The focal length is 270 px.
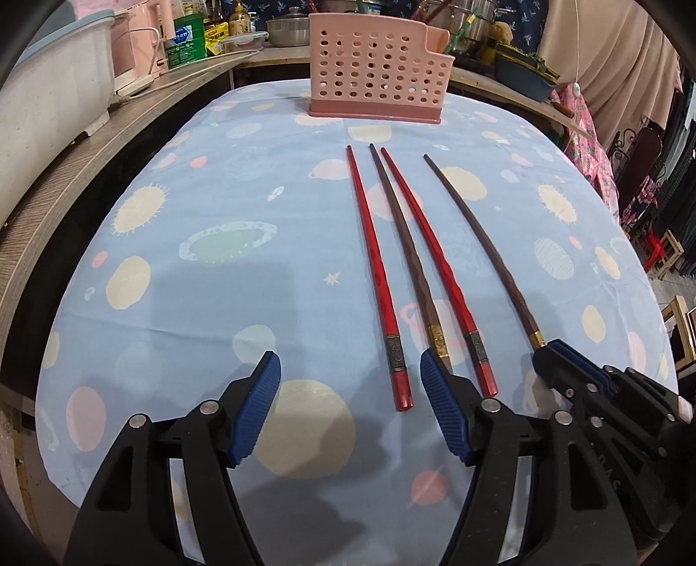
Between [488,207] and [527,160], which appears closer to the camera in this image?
[488,207]

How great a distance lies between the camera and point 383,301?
152 mm

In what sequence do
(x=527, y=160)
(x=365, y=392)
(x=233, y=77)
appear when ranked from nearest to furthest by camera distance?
1. (x=365, y=392)
2. (x=527, y=160)
3. (x=233, y=77)

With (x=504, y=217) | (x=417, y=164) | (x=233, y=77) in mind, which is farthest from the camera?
(x=233, y=77)

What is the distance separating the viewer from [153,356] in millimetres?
124

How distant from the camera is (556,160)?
0.314 meters

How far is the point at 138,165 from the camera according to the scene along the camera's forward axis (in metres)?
0.247

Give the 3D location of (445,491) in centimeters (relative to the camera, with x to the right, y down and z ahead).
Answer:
(4.8, 10.4, 9.6)

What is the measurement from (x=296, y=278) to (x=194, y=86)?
0.390 metres

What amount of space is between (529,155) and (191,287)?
44.3cm

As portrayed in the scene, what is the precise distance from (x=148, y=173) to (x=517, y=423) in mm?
368

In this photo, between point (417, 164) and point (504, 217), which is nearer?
point (504, 217)

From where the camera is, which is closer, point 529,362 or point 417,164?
point 529,362

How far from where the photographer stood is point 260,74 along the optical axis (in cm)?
49.5

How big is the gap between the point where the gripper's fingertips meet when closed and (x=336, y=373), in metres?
0.013

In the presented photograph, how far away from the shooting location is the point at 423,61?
237 millimetres

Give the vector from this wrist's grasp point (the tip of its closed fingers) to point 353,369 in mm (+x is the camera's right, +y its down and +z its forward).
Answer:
(2, 10, 2)

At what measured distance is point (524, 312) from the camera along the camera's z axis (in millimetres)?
152

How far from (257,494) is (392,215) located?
198 mm

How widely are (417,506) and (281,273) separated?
0.503ft

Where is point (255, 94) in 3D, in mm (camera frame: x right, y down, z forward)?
(-164, -327, 362)

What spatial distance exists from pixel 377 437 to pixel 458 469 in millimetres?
47

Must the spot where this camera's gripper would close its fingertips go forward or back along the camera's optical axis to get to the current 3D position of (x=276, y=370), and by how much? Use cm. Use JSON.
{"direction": "back", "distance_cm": 2.0}

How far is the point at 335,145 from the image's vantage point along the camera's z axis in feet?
0.819

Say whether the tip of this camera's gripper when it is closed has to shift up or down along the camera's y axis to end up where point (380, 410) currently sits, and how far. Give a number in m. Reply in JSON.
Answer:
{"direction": "down", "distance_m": 0.029}

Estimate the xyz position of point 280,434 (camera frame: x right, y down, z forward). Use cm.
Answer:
(-3.3, 7.3, 11.1)

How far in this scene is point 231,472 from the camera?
0.097 meters
